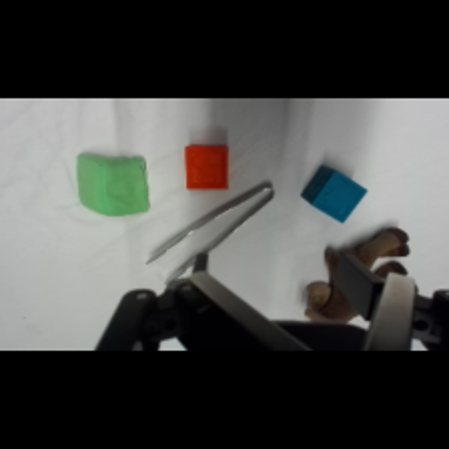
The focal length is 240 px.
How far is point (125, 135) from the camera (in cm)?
34.8
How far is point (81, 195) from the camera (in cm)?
35.5
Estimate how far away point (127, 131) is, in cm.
34.7
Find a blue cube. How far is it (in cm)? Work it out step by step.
Pixel: (331, 193)
Endpoints: (313, 181), (355, 207)
Span in pixels = √((355 - 313)² + (207 - 181)²) = 49 px
Real span ≈ 6.9 cm
Depth = focal length × real span / span in pixels = 240 × 6.9 / 49 = 33.8 cm
